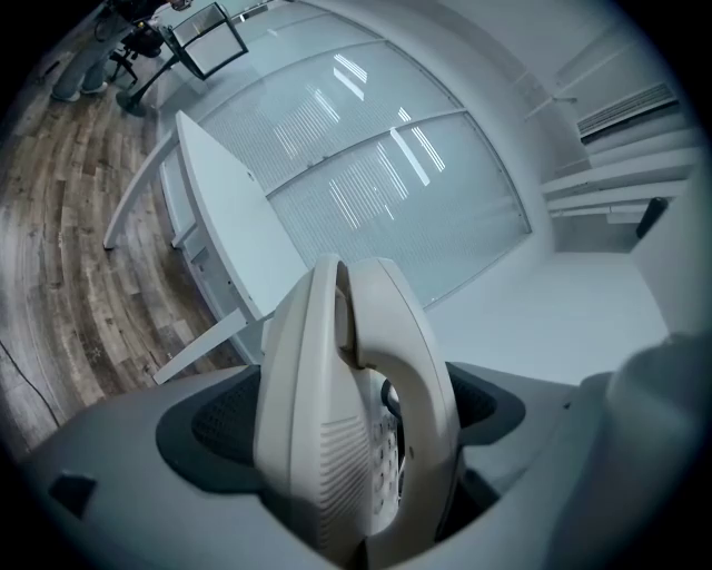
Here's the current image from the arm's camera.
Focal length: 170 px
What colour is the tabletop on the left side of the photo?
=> White
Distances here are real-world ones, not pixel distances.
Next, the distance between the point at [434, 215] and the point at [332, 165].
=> 70.3 cm
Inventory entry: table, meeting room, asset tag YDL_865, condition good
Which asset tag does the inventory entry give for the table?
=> YDL_865
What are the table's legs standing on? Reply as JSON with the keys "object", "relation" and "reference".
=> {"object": "table", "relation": "on", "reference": "floor"}
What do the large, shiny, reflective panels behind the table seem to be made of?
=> They seem to be made of glass.
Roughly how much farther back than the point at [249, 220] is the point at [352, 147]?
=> 33.7 cm
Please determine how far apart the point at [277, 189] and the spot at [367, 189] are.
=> 54.4 cm
